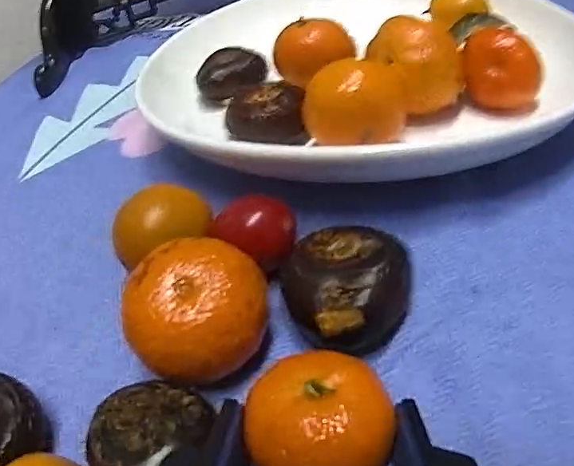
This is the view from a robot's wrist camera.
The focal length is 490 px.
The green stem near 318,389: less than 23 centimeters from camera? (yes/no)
Yes
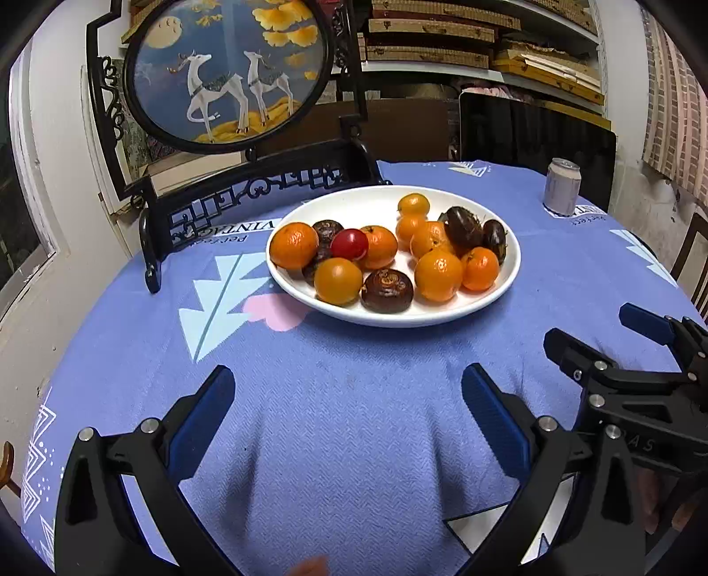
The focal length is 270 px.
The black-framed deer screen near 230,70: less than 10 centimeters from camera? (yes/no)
No
